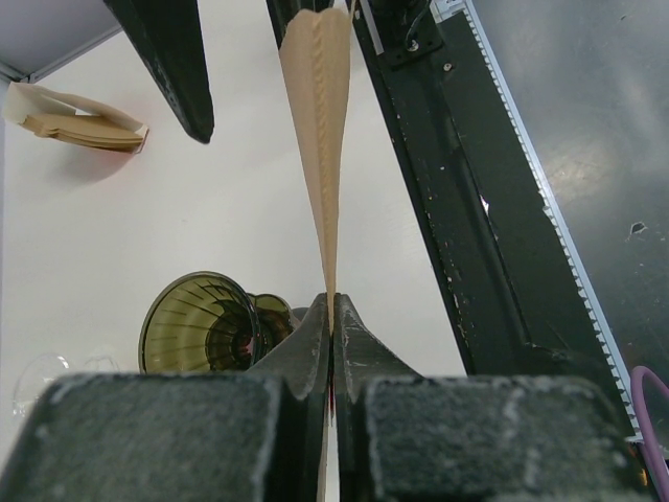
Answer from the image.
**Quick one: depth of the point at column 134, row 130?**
25.8 in.

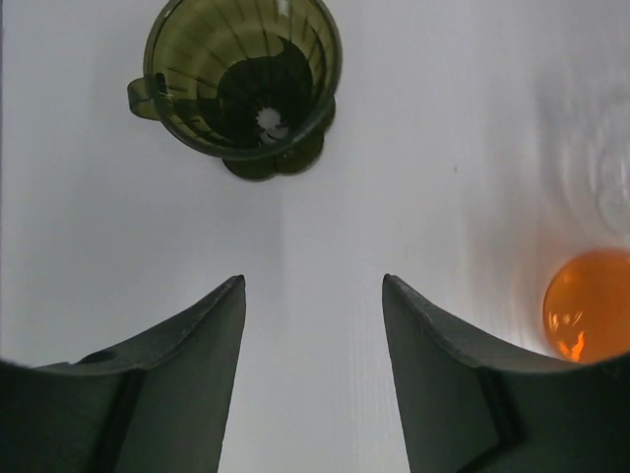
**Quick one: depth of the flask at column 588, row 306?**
10.0 in.

